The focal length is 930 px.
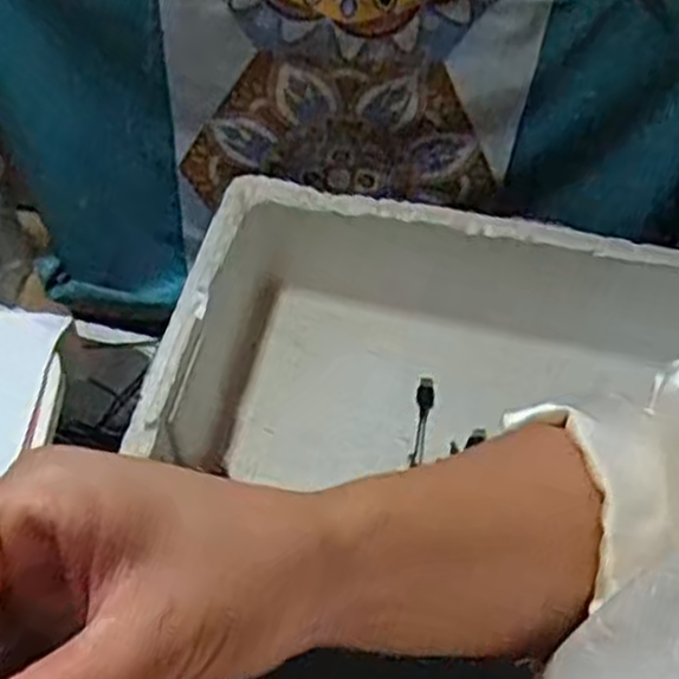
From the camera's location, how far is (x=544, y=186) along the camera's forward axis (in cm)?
95.5

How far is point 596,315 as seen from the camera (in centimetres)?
88.9

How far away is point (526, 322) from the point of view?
91.4 centimetres

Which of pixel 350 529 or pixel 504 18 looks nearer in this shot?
pixel 350 529

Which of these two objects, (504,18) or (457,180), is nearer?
(504,18)

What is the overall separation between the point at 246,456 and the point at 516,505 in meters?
0.578

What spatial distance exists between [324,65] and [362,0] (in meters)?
0.070

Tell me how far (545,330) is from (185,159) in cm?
38.6

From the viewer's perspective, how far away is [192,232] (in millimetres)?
965

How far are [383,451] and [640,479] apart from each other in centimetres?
56.2

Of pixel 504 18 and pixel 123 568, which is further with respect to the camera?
pixel 504 18

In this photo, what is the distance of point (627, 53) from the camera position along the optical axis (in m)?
0.835

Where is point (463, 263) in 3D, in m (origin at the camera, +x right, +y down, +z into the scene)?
(0.114, -0.069, 0.871)

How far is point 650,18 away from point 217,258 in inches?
16.30

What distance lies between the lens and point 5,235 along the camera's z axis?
3.819ft

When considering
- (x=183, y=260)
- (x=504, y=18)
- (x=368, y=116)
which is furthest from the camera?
(x=183, y=260)

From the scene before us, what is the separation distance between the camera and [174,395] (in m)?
0.758

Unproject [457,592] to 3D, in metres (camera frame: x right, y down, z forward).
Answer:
(0.038, 0.081, 0.295)

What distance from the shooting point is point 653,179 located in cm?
94.7

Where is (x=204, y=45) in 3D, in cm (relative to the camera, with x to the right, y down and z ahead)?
(-11.5, -24.7, 80.4)

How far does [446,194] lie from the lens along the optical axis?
3.128 ft

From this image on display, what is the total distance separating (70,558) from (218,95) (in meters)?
0.687

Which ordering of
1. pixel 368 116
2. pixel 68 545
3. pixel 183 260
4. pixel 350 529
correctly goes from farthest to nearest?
pixel 183 260 → pixel 368 116 → pixel 350 529 → pixel 68 545
